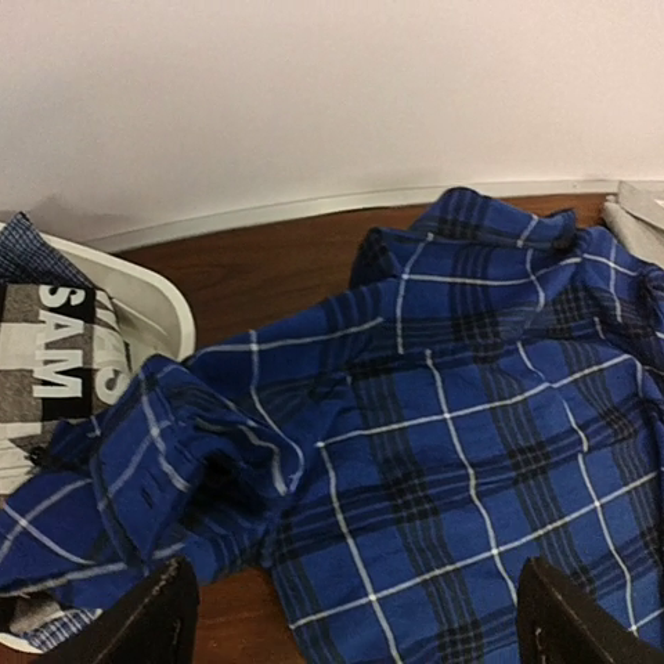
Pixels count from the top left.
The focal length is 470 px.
Which half of the picture (left or right) would you mask so that the part of the plaid cloth at <513, 393> disappears?
Right.
After the wrist spins the camera 180 degrees about its viewing axis, where does the plaid cloth at <513, 393> appear, right or left?
Left.
